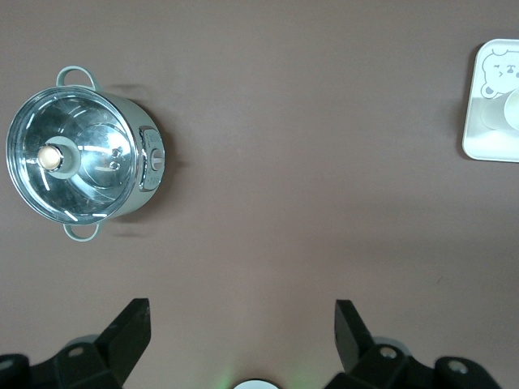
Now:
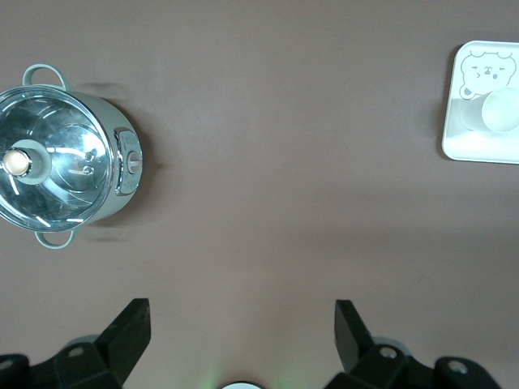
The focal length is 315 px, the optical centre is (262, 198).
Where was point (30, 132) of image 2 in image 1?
[61, 130]
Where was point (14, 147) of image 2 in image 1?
[47, 143]
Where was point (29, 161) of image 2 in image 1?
[61, 156]
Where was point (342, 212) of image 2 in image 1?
[360, 211]
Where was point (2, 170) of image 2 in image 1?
[36, 165]
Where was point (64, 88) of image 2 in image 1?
[94, 89]
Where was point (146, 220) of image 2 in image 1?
[167, 216]
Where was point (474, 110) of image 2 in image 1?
[496, 109]
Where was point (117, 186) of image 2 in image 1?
[141, 182]
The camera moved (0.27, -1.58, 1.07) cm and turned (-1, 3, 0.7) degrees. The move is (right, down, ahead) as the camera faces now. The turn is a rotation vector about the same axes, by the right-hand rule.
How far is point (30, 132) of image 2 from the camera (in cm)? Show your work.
Same point in image 1: (61, 130)
Lens distortion: small
Without the rotation = (61, 130) rotated by (1, -3, -0.7) degrees = (35, 124)
Shift in y = 124 - 132 = -8 px, too small to triangulate
Depth by eye ≈ 55.2 cm
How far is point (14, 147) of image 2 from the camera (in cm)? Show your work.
Same point in image 1: (47, 143)
Lens distortion: small
Without the rotation = (47, 143) rotated by (1, -3, -0.7) degrees = (20, 138)
Shift in y = 138 - 147 = -9 px, too small to triangulate
Depth by eye ≈ 46.1 cm
